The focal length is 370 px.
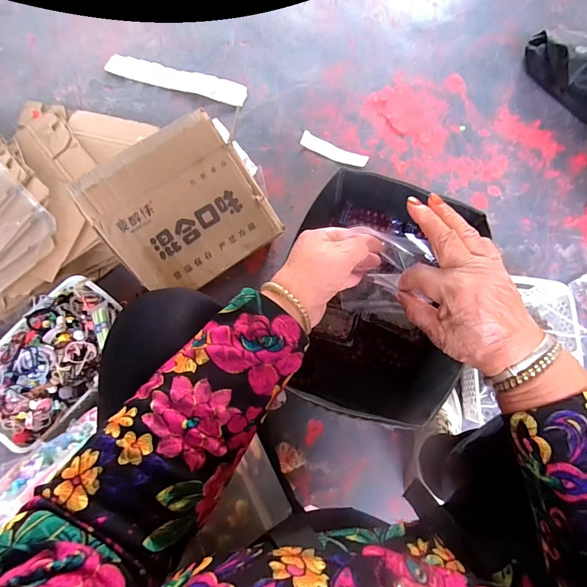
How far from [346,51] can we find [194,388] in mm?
1078

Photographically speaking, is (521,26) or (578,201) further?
(521,26)

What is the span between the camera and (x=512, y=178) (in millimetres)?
913

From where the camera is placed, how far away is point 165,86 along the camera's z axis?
3.181 feet

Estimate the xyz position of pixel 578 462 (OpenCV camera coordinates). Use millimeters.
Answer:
(198, 118, 256)

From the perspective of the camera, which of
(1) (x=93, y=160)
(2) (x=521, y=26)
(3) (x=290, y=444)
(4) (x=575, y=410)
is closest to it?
(4) (x=575, y=410)

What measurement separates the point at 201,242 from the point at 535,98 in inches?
38.25

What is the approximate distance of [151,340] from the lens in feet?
1.093

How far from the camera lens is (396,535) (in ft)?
0.968

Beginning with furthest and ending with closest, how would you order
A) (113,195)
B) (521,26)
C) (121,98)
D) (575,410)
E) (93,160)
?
1. (521,26)
2. (121,98)
3. (93,160)
4. (113,195)
5. (575,410)

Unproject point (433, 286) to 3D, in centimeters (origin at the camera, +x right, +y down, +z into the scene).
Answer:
(11.4, -0.6, 29.9)

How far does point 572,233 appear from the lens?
86.0 cm

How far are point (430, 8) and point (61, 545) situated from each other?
142.6 cm

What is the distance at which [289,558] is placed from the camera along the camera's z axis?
0.231 metres

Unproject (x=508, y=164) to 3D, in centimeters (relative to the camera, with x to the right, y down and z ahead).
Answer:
(53.8, -32.3, 92.3)

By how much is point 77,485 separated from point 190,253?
0.477 m

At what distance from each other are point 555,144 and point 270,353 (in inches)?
41.18

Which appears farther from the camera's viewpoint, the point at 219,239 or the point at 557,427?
the point at 219,239

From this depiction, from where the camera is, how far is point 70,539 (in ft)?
0.702

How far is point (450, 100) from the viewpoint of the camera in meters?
0.983

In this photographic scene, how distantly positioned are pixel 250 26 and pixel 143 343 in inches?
42.65

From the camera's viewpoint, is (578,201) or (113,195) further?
(578,201)

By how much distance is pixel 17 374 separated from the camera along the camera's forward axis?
2.087ft
